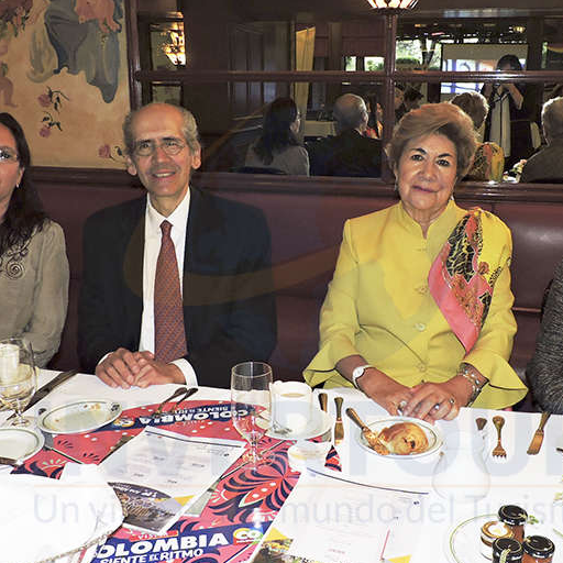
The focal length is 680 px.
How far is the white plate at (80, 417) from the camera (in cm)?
152.1
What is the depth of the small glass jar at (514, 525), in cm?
106.5
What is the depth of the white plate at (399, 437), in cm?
145.1
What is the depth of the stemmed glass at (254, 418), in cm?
129.2
